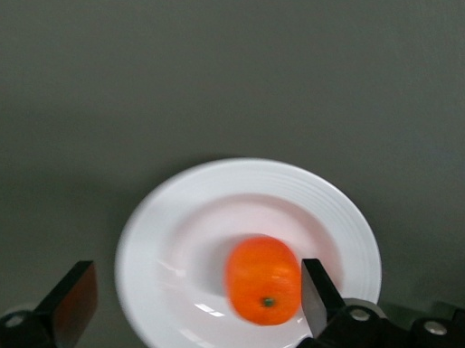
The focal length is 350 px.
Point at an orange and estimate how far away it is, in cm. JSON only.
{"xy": [262, 268], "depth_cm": 27.5}
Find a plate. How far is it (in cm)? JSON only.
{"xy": [182, 231], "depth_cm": 31.1}
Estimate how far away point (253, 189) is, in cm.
29.8
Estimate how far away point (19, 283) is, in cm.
35.2
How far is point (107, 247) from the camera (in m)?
0.34
